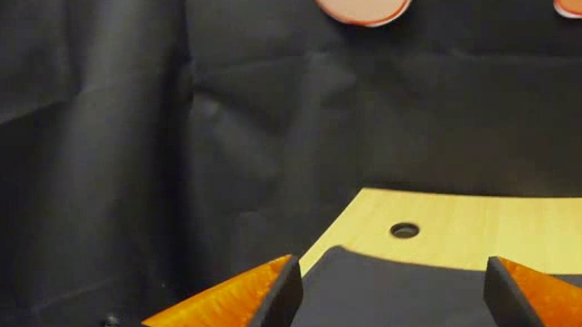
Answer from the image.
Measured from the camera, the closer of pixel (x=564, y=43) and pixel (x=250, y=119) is pixel (x=564, y=43).
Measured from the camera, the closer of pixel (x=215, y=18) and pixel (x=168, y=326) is pixel (x=168, y=326).
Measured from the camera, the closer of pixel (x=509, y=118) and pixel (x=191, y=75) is pixel (x=509, y=118).
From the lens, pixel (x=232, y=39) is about 73.7 centimetres away.
